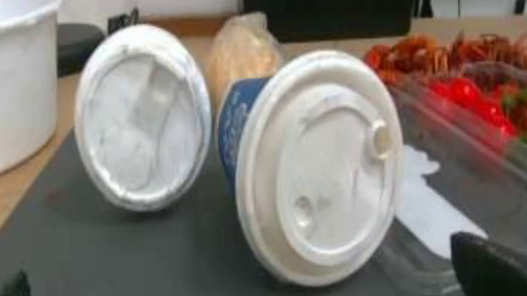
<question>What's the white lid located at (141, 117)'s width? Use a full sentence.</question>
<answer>The breadth of the white lid located at (141, 117) is about 82 mm.</answer>
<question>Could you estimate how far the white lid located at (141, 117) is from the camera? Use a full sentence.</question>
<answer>Measured from the camera, the white lid located at (141, 117) is 310 mm away.</answer>
